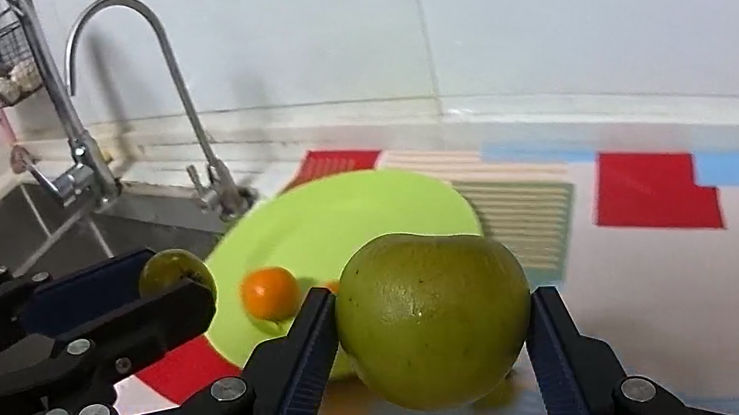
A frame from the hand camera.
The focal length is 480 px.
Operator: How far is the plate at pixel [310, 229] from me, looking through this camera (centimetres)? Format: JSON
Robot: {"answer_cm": 40.2}
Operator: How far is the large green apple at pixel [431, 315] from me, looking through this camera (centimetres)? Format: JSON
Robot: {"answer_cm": 9.9}
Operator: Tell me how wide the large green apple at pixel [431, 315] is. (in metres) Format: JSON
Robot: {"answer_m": 0.045}
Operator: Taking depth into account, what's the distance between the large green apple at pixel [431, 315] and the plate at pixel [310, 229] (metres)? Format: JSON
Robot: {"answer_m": 0.321}
